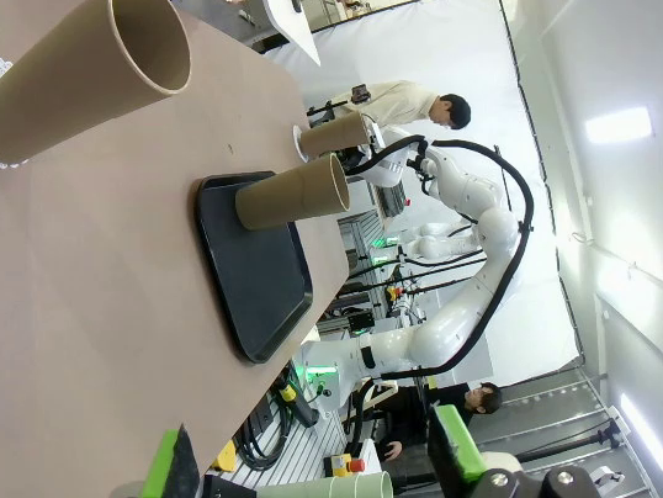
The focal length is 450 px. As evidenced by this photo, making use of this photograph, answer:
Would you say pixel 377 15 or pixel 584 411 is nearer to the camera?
pixel 377 15

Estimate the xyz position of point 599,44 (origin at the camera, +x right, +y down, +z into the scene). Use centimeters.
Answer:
(201.0, -152.6, 267.8)

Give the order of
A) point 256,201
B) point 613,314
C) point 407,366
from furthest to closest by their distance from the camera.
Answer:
1. point 613,314
2. point 407,366
3. point 256,201

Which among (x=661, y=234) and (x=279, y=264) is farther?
(x=661, y=234)

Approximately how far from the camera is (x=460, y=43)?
10.358 feet

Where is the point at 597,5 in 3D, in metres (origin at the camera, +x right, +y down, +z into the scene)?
(1.938, -1.767, 2.498)

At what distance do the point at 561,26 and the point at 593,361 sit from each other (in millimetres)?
3303

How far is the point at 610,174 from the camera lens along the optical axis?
312.0 cm

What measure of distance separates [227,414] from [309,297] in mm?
419

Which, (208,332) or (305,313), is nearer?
(208,332)

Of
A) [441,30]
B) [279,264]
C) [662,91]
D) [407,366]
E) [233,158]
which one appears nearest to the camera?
[233,158]

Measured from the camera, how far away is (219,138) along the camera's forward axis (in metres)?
0.675

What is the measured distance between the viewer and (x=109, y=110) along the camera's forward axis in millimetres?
237

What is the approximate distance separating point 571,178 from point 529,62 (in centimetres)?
116.9

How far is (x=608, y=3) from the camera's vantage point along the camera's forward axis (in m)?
2.354

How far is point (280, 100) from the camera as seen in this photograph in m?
1.087

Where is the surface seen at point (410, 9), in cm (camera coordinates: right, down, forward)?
(63.9, -188.8, 314.8)

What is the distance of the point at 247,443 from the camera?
75.9 cm

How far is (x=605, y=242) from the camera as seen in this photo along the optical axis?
345.5 centimetres

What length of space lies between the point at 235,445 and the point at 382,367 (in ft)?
1.360

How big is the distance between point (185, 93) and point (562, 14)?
12.158 feet

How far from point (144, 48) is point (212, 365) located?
36.2 cm

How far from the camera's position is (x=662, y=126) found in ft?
7.342
